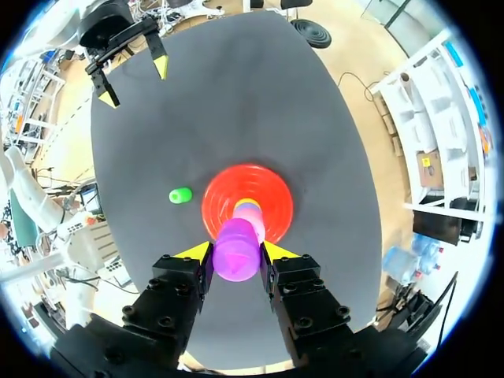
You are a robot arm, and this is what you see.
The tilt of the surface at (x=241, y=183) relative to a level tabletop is 3 degrees.
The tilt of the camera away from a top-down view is 2 degrees.
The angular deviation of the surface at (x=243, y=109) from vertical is 90 degrees.
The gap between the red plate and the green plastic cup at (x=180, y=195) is 1 inch.
